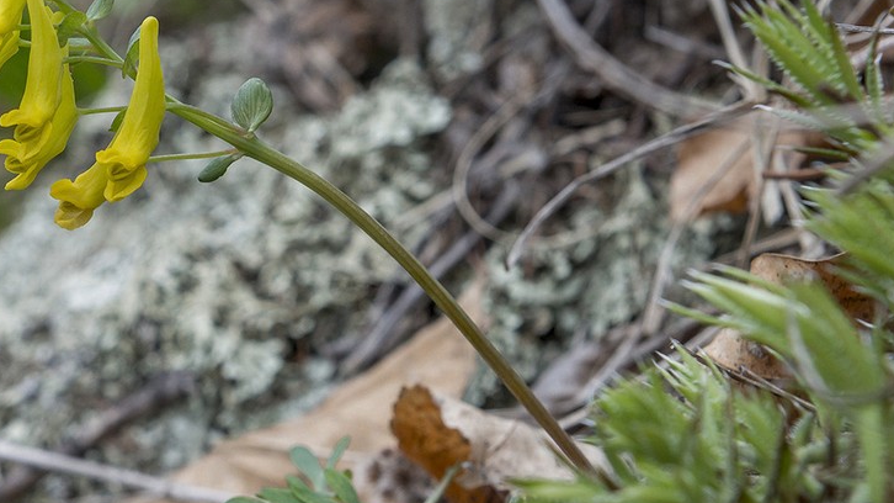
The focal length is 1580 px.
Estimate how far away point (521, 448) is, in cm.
30.5
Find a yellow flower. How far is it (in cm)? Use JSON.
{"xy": [38, 99], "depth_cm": 25.1}
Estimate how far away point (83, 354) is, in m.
0.403
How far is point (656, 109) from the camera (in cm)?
36.8
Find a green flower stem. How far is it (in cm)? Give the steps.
Position in the image: (400, 259)
Endpoints: (170, 100), (597, 470)
Size in pixels = √((597 − 170)² + (470 − 100)²) = 565 px
Real size ≈ 8.7 cm
Distance = focal length × real size ÷ size in pixels = 1580 × 8.7 ÷ 565 = 24.3 cm
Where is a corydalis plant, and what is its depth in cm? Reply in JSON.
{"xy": [120, 168], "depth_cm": 25.1}
